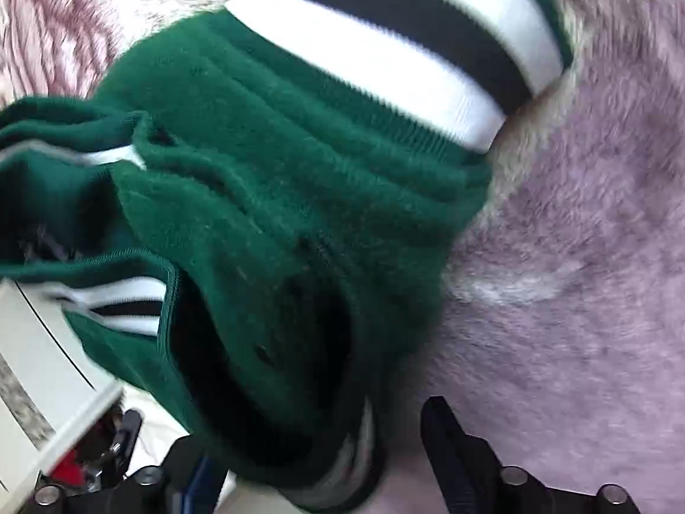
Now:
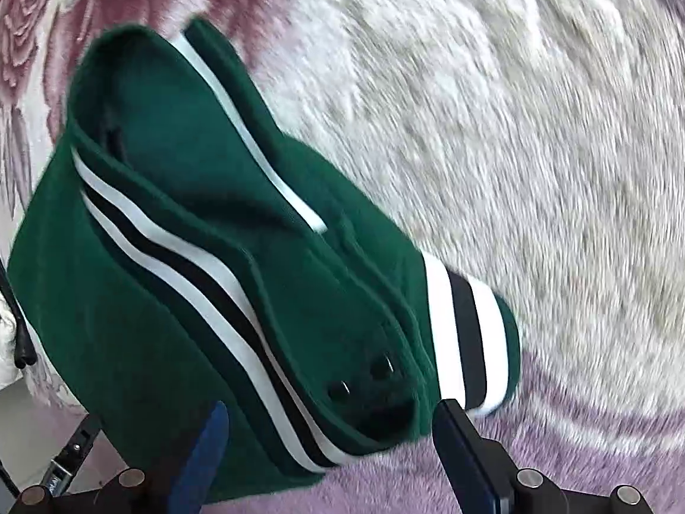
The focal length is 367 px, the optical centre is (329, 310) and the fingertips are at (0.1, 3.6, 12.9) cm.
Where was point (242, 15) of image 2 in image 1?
[86, 20]
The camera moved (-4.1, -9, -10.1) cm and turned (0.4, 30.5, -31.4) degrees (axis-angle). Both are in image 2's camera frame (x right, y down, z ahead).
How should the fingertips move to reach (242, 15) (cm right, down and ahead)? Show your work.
In image 1: (86, 20)
Lens distortion: too large to triangulate
Estimated depth ≈ 18.1 cm
Right of the camera ≈ -5.8 cm
Down from the camera ≈ -19.6 cm
From the fingertips = (right, down, depth) - fingertips = (-5.8, -19.6, 18.1) - (0.1, 3.6, 12.9) = (-5.9, -23.2, 5.2) cm
Between the fingers? no
